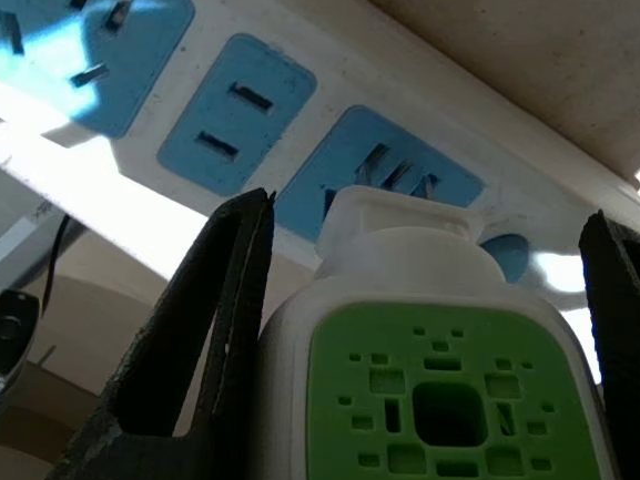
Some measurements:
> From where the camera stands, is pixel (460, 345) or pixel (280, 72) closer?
pixel (460, 345)
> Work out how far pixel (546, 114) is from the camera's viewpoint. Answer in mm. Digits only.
175
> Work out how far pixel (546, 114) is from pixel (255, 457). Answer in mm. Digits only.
127
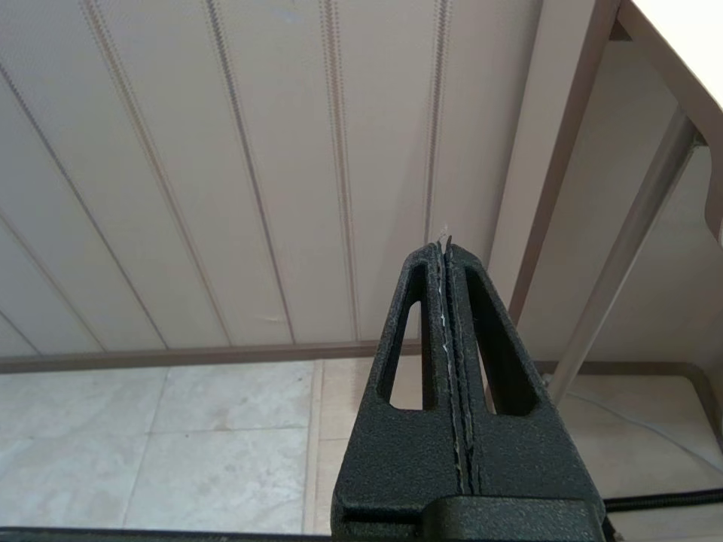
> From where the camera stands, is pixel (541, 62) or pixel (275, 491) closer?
pixel (541, 62)
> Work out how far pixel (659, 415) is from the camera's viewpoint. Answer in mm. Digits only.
885
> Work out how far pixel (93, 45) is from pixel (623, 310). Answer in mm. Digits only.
858
